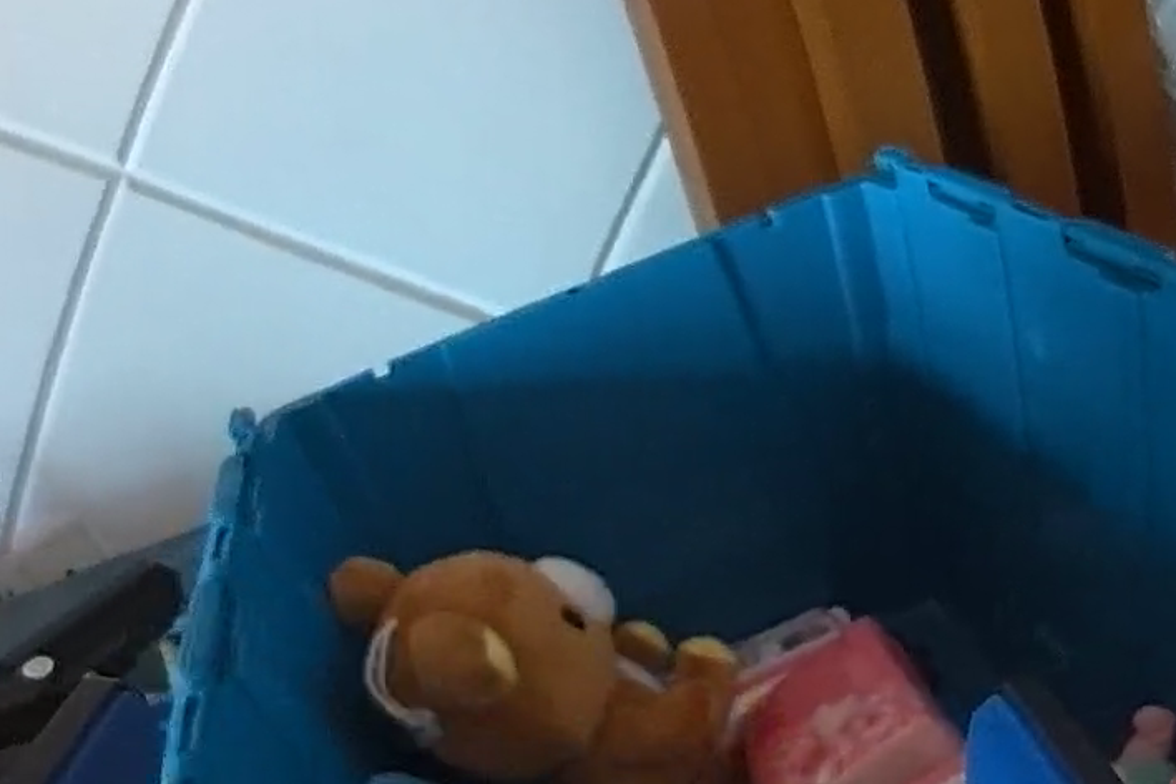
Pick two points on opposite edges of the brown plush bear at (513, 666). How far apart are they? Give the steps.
True size ≈ 20.4 cm
Edge pixels: (333, 602), (725, 742)
Size in the image = √((725 - 333)² + (742 - 602)²) = 416 px
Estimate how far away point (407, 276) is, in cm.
85.7
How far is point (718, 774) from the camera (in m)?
0.474
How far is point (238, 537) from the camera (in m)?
0.409
